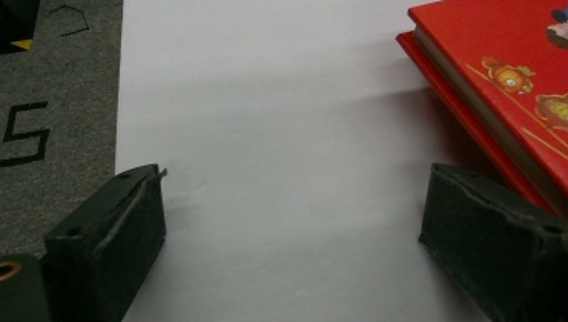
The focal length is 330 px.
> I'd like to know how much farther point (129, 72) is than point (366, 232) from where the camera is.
Depth difference is 2.7 cm.
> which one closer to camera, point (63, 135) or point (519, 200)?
I'd say point (519, 200).
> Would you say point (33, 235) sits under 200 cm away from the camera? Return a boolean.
true
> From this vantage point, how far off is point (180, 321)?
The depth is 8.9 cm.
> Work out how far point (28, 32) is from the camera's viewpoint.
Maybe 93.3 cm.
